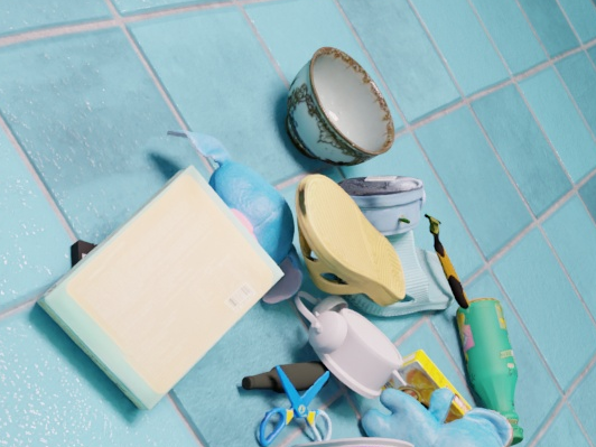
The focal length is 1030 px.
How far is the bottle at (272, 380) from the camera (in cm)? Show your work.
Edges: (244, 377), (326, 371)
Actual size parallel to the image plane ≈ 9.1 cm
Size in pixels = √((326 − 244)² + (377 − 371)²) = 82 px
Depth = focal length × actual size ÷ size in pixels = 1030 × 9.1 ÷ 82 = 114.3 cm
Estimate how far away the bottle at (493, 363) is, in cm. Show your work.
Edges: (480, 298), (513, 444)
Actual size parallel to the image plane ≈ 21.1 cm
Size in pixels = √((513 − 480)² + (444 − 298)²) = 150 px
Depth = focal length × actual size ÷ size in pixels = 1030 × 21.1 ÷ 150 = 144.9 cm
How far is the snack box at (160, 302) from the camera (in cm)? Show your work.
Edges: (89, 357), (236, 215)
Actual size parallel to the image plane ≈ 19.4 cm
Size in pixels = √((236 − 89)² + (357 − 215)²) = 204 px
Depth = focal length × actual size ÷ size in pixels = 1030 × 19.4 ÷ 204 = 98.0 cm
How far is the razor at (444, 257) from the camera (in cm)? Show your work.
Edges: (429, 215), (464, 309)
Actual size parallel to the image plane ≈ 13.8 cm
Size in pixels = √((464 − 429)² + (309 − 215)²) = 100 px
Depth = focal length × actual size ÷ size in pixels = 1030 × 13.8 ÷ 100 = 142.1 cm
